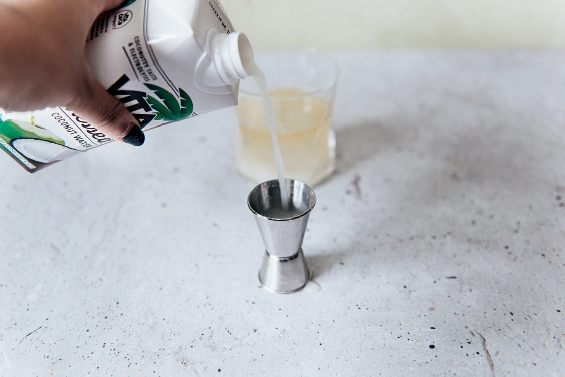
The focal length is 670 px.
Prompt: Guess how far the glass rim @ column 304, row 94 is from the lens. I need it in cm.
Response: approximately 50.7 centimeters

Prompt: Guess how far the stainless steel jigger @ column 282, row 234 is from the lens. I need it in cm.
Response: approximately 43.7 centimeters

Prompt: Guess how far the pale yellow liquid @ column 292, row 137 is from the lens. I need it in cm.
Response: approximately 52.6 centimeters

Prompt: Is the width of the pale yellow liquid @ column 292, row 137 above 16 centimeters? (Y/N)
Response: N

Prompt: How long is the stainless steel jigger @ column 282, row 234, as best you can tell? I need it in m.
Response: approximately 0.077 meters

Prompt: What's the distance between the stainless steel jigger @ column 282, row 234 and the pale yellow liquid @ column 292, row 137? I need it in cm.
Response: approximately 11.4 centimeters

